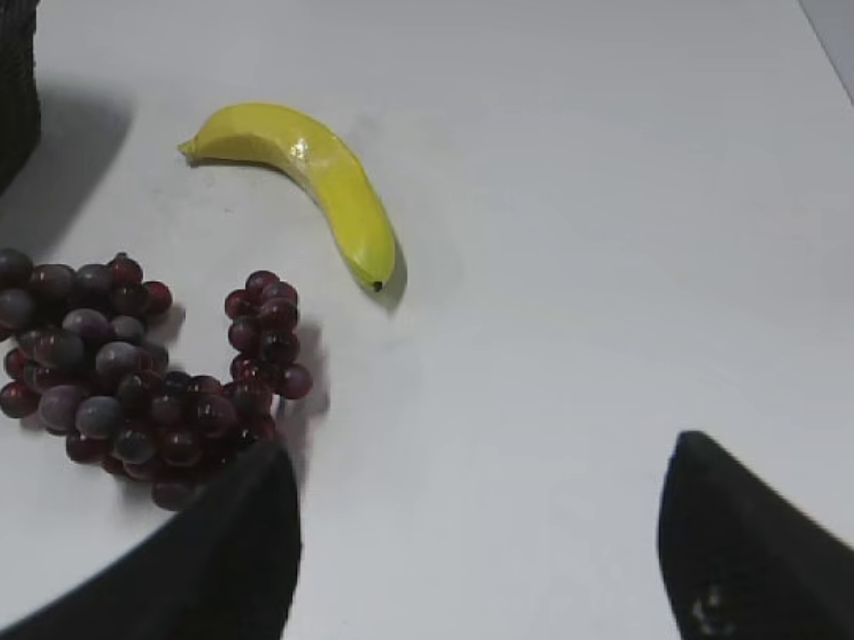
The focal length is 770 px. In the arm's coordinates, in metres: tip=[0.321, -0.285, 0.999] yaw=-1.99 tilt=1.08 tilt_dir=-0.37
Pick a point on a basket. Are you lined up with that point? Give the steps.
Basket: at (11, 95)
Where the gripper would land if it went straight down: below the image
Offset right in the image ≈ -0.266 m
Offset up in the image ≈ 0.319 m
Image right, in the arm's axes = (cos(yaw), sin(yaw)) = (cos(-1.99), sin(-1.99)) = (-0.407, -0.913)
Image up, in the arm's axes = (-sin(yaw), cos(yaw)) = (0.913, -0.407)
Move = offset right * image right + offset up * image up = -0.266 * (-0.407, -0.913) + 0.319 * (0.913, -0.407) = (0.400, 0.113) m
Target = tip + move = (0.321, -0.285) + (0.400, 0.113) = (0.721, -0.172) m
Length of the move = sqrt(0.400^2 + 0.113^2) = 0.416 m
Lined up (within 0.02 m)? 0.416 >= 0.02, so no
